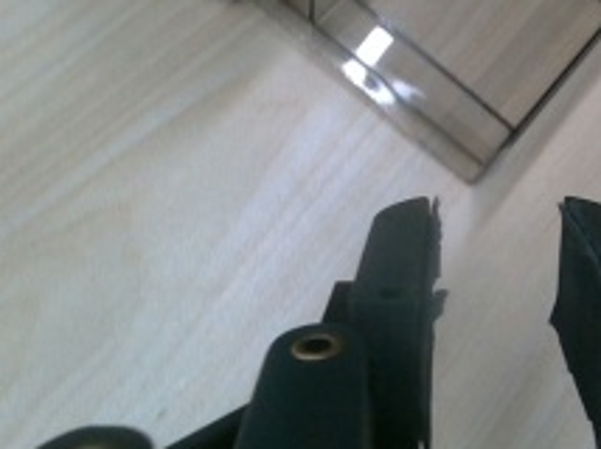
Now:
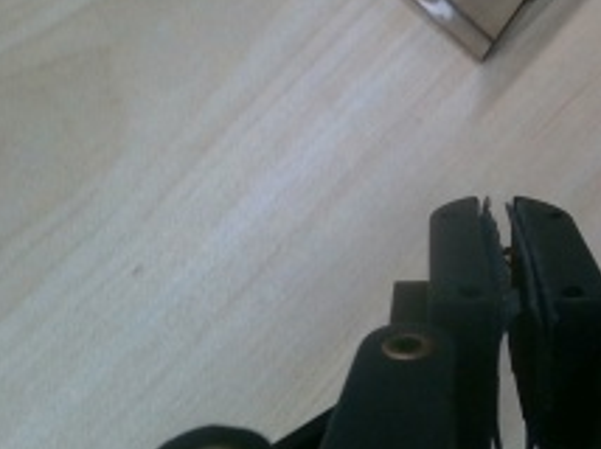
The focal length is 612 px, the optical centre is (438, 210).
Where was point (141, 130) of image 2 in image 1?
[161, 279]
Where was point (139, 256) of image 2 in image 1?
[163, 399]
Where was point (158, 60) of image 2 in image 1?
[173, 210]
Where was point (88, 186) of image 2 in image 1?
[115, 336]
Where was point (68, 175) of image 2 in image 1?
[97, 327]
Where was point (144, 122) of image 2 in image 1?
[163, 270]
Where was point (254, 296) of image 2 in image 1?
hidden
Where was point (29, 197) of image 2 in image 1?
[64, 351]
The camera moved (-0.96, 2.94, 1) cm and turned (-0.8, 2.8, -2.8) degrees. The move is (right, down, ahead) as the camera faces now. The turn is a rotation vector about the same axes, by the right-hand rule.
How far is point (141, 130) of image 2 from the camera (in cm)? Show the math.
Match in image 1: (161, 279)
Lens distortion: small
With the camera's turn undone = (161, 279) rotated by (0.8, -2.8, 2.8) degrees = (122, 257)
Disparity in y = 257 - 130 = 127 px
Pixels from centre = 257 - 210 = 47 px
Depth = (focal length * move down - pixels from centre * move ahead) / disparity = (612 * 2.94 - 47 * 1) / 127 = (1799.28 - 47) / 127 = 1752.28 / 127 = 13.8 cm
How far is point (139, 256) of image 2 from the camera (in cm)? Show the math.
Match in image 1: (163, 399)
Lens distortion: small
With the camera's turn undone = (163, 399) rotated by (0.8, -2.8, 2.8) degrees = (118, 379)
Disparity in y = 379 - 256 = 123 px
Pixels from centre = 379 - 210 = 169 px
Depth = (focal length * move down - pixels from centre * move ahead) / disparity = (612 * 2.94 - 169 * 1) / 123 = (1799.28 - 169) / 123 = 1630.28 / 123 = 13.3 cm
